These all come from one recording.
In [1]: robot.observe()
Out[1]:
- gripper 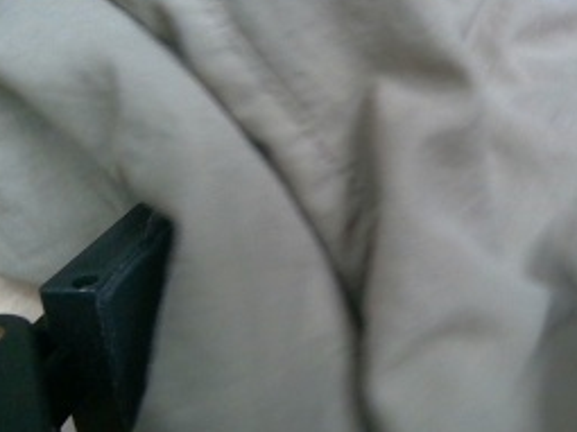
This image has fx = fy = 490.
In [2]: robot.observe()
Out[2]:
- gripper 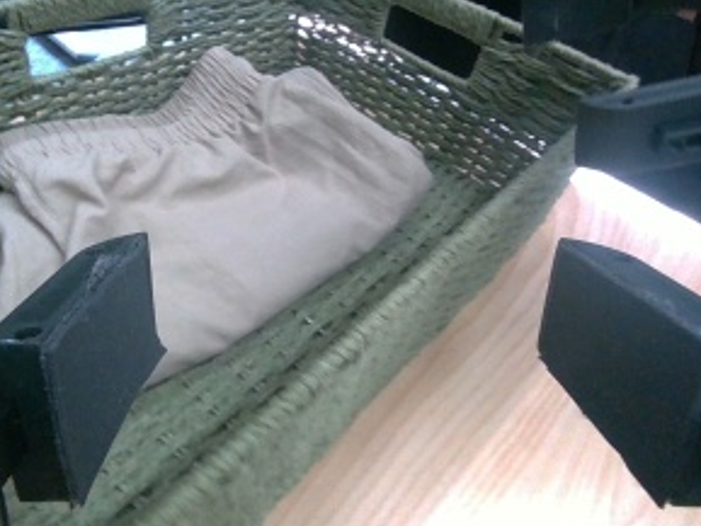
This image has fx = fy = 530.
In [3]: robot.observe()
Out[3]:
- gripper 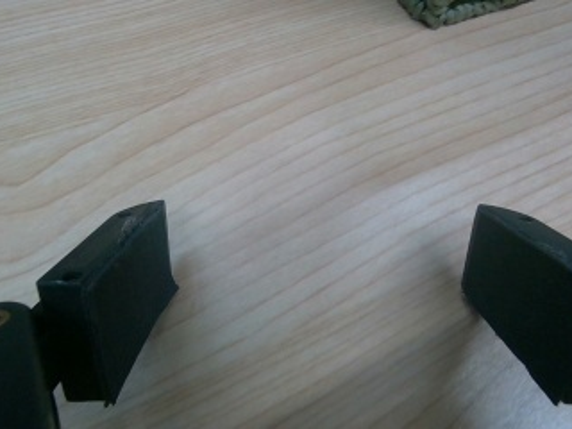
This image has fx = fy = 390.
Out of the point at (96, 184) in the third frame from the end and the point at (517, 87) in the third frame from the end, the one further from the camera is the point at (517, 87) in the third frame from the end.
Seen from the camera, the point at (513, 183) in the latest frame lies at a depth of 0.12 m.
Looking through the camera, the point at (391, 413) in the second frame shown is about 0.27 m away.
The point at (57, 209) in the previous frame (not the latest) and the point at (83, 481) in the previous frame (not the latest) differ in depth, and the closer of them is the point at (83, 481) in the previous frame (not the latest).
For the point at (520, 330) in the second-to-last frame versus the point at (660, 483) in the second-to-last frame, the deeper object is the point at (520, 330) in the second-to-last frame.
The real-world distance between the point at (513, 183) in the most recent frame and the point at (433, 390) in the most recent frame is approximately 0.07 m.
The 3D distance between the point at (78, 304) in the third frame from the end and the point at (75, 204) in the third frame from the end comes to 0.04 m.
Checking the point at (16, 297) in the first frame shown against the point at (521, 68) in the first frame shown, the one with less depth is the point at (16, 297) in the first frame shown.
